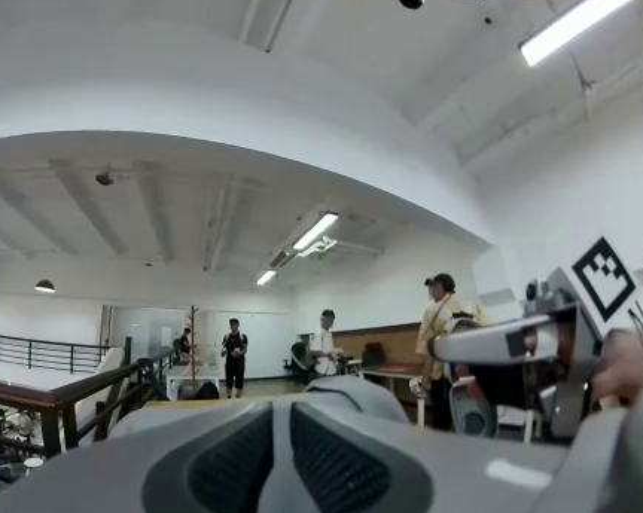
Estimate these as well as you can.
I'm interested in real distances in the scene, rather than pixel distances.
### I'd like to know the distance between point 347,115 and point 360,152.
Approximately 42 centimetres

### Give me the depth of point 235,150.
Approximately 114 centimetres

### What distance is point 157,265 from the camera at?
Approximately 571 centimetres

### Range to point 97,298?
Approximately 446 centimetres

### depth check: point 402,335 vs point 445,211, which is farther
Point 402,335

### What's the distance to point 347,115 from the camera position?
Approximately 178 centimetres

